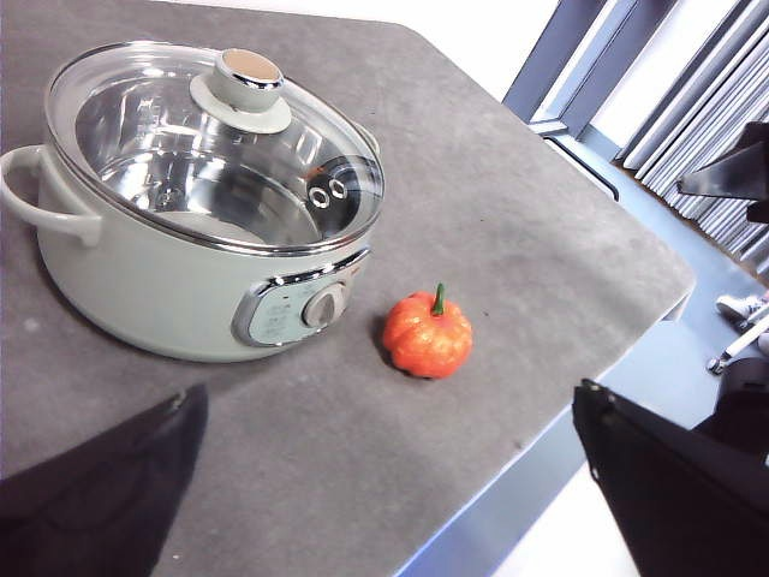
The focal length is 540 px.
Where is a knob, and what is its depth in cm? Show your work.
Position in the image: (327, 305)
Edges: (307, 325), (345, 287)
Size in the image = √((345 - 307)² + (325 - 287)²) = 54 px
Physical size ≈ 3.9 cm
Distance = focal length × physical size / size in the image = 540 × 3.9 / 54 = 39.0 cm
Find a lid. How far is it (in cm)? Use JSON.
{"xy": [233, 179], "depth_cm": 48.5}
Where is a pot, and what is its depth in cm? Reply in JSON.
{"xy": [204, 215], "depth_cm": 51.0}
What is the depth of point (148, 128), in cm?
44.2
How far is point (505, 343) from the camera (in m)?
0.593
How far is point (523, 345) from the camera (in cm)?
60.2
